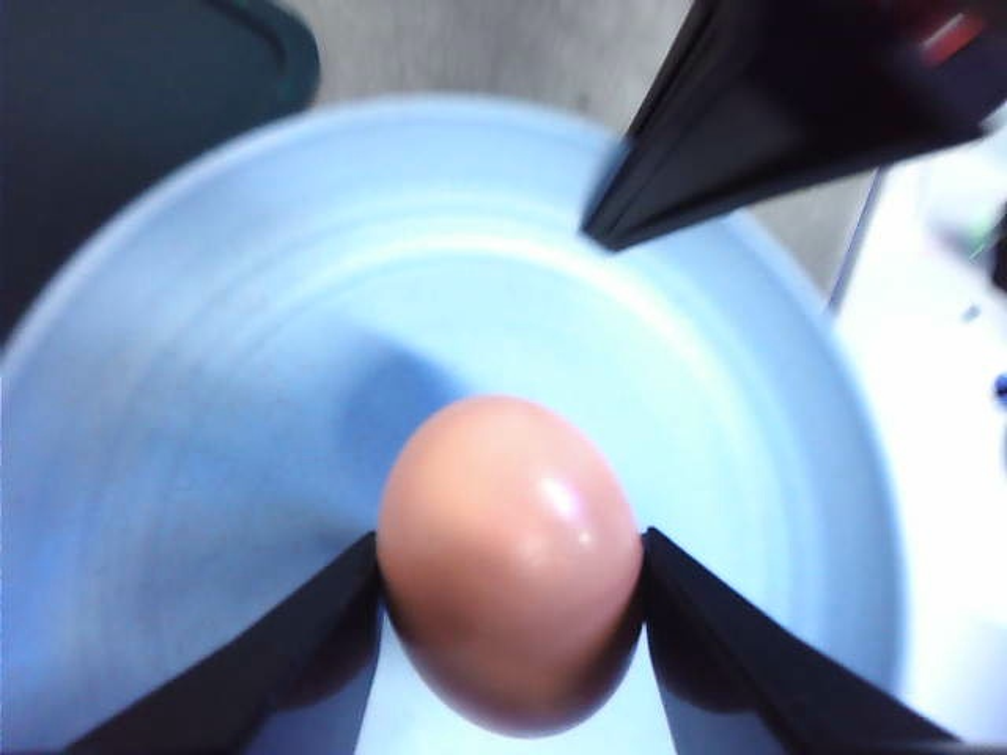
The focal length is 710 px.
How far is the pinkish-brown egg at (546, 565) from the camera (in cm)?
10.7
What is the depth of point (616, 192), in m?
0.168
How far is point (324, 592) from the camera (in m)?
0.101
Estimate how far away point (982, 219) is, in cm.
32.0
